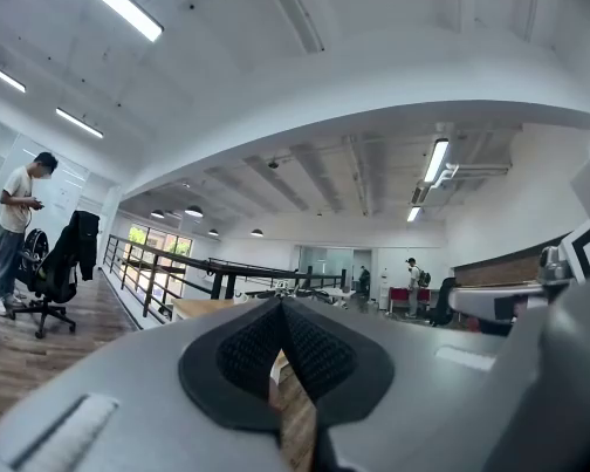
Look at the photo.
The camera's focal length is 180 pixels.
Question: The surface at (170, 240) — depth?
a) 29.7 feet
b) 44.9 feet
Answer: b) 44.9 feet

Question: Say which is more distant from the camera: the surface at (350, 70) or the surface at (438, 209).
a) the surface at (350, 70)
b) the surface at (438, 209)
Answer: b) the surface at (438, 209)

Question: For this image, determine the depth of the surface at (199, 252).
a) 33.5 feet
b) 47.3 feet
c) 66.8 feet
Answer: b) 47.3 feet

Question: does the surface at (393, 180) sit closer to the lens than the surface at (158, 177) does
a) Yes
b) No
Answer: b) No

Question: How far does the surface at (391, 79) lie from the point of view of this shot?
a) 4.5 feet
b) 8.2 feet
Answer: b) 8.2 feet

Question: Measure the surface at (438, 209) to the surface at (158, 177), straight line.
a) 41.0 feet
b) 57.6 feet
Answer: b) 57.6 feet

